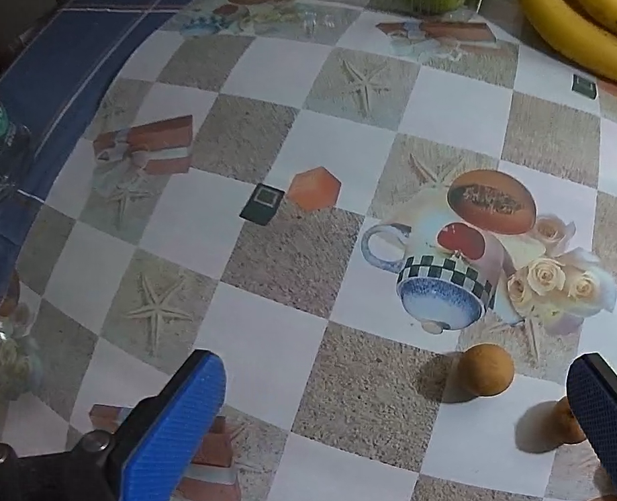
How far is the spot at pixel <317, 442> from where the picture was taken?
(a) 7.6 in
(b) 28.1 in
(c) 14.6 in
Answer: a
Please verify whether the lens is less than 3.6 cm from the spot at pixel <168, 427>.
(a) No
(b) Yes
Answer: a
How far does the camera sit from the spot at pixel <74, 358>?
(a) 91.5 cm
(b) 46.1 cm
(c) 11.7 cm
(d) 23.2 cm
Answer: d
